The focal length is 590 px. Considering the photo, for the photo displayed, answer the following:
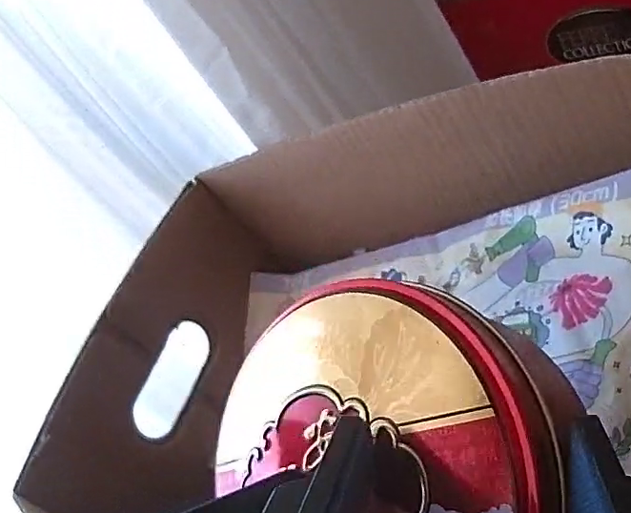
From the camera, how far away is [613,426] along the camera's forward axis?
0.570 feet

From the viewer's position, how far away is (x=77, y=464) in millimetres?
332

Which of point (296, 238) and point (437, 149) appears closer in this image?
point (437, 149)

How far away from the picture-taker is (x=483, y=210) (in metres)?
0.299

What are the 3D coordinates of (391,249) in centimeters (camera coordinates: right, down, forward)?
(4.2, -0.4, 32.3)

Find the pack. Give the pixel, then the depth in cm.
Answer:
(575, 269), 21.5 cm

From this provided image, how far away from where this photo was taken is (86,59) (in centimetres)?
36.5

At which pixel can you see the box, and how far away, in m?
[384, 154], 0.306 m

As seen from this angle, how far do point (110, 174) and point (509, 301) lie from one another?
0.301 metres

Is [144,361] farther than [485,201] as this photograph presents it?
Yes

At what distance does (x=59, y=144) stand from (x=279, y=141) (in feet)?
0.519

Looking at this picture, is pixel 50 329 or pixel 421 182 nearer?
pixel 421 182

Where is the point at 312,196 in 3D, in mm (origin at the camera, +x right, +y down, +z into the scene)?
(-3, -37, 369)

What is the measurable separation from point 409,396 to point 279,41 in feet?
1.140

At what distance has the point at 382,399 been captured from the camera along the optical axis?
0.132m

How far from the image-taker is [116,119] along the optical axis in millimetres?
393

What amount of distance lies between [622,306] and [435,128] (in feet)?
0.414

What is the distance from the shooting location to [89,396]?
0.348m

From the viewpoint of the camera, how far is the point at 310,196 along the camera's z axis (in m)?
0.370

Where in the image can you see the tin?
(384, 488)
